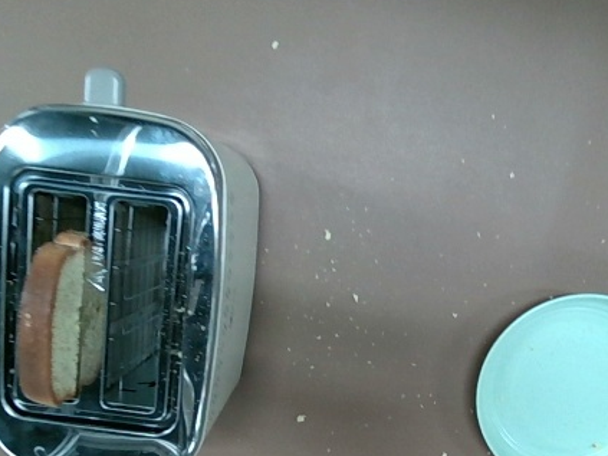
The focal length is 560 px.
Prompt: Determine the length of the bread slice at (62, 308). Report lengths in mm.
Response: 105 millimeters

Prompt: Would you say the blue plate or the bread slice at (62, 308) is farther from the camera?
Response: The blue plate

